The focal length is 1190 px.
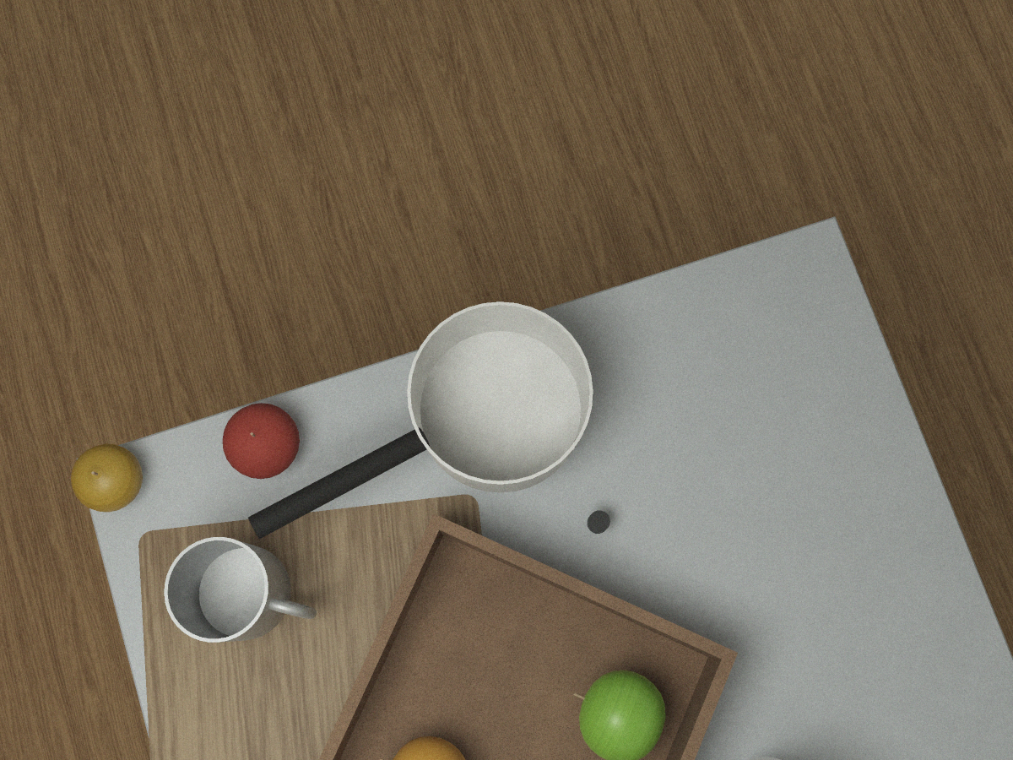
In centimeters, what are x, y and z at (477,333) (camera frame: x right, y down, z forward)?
(-2.9, -4.6, 119.4)

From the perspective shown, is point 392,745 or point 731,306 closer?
point 392,745

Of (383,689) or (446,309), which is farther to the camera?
(446,309)

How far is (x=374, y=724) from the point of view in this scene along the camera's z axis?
3.682 feet

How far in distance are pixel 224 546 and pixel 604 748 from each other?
393mm

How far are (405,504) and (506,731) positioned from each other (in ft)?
0.771

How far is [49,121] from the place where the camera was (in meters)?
2.064

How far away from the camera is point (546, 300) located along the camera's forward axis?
200.1 centimetres

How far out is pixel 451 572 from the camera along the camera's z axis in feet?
3.775

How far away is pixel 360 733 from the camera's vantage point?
1.121m

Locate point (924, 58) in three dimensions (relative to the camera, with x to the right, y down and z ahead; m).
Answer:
(0.731, -0.562, 2.089)

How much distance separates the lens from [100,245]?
2020 mm

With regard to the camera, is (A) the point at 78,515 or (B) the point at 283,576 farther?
(A) the point at 78,515

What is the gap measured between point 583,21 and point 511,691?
1.349 meters

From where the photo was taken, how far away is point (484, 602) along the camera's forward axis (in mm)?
1145

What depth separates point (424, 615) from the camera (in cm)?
114.3

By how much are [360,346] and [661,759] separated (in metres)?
1.036
